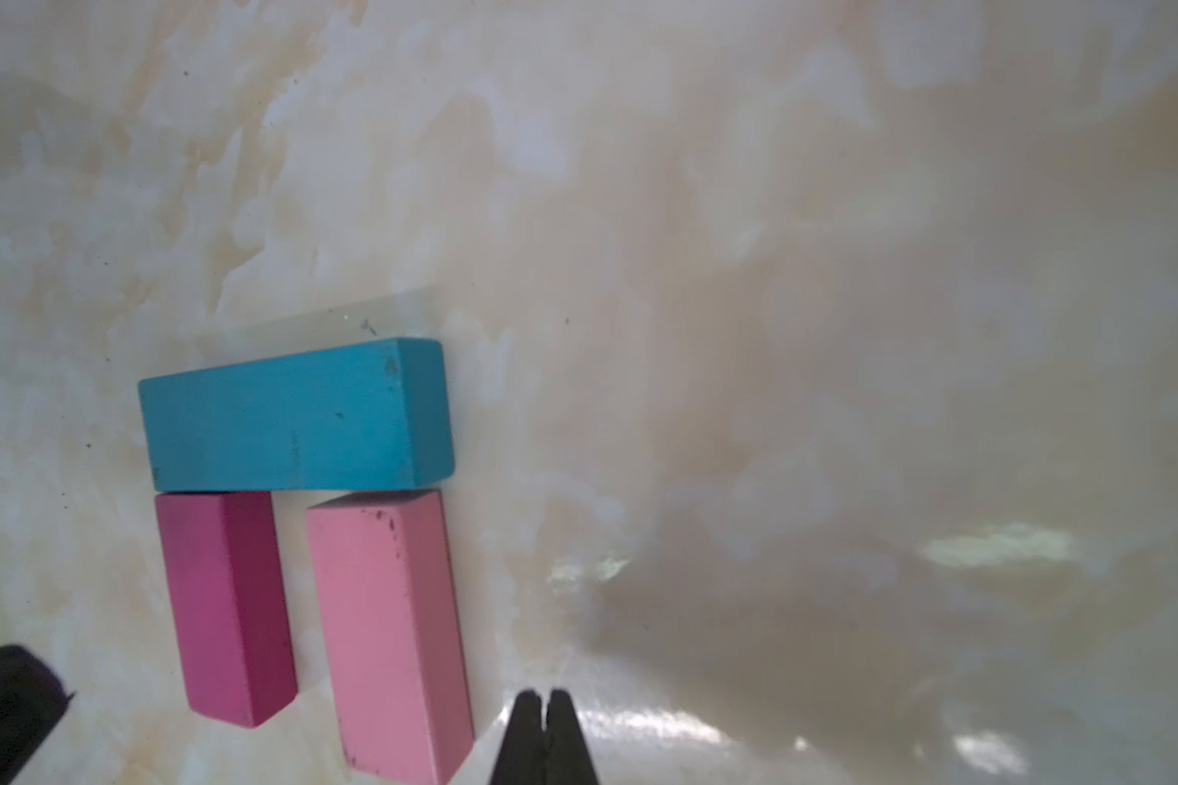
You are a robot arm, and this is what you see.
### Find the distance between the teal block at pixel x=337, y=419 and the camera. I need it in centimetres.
approximately 11.0cm

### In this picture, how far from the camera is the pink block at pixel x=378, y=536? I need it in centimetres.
approximately 10.7cm

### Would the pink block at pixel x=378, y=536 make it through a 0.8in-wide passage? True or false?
false

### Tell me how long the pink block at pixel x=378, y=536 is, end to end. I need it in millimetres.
approximately 60mm

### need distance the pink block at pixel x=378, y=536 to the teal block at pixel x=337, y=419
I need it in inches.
approximately 1.0in

